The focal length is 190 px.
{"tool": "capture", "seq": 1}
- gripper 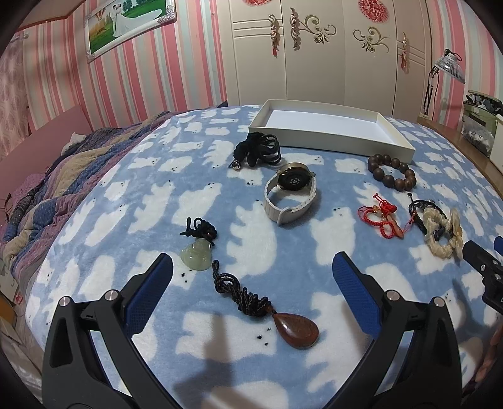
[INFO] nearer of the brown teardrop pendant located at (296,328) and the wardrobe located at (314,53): the brown teardrop pendant
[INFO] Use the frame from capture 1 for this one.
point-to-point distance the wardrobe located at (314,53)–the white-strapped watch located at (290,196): 117.5 centimeters
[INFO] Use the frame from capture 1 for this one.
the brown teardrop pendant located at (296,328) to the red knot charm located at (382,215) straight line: 16.8 centimeters
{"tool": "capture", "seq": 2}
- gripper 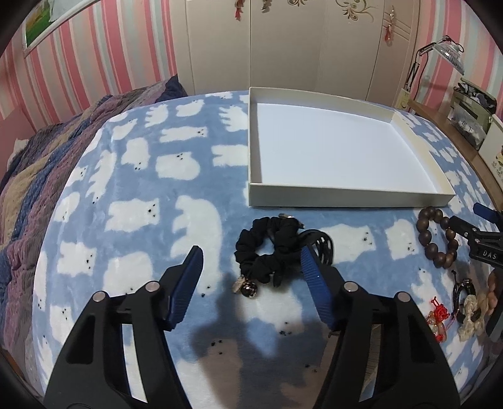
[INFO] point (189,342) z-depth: 11.6 centimeters
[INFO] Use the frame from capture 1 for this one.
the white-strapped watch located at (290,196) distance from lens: 23.7 centimeters
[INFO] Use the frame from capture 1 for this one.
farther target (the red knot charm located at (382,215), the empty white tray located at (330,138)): the empty white tray
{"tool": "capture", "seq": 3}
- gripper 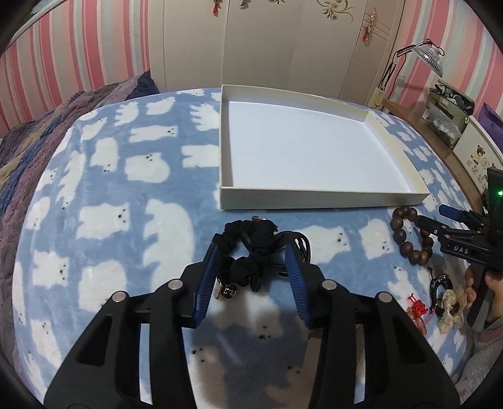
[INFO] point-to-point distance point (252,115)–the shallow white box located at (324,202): 19.1 centimeters
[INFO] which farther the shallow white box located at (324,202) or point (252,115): point (252,115)
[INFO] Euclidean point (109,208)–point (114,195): 1.8 centimeters
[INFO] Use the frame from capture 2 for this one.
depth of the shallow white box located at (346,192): 17.3 centimeters
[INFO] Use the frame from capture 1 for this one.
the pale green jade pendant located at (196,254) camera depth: 17.4 centimeters
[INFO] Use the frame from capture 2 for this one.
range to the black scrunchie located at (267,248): 15.9 centimeters
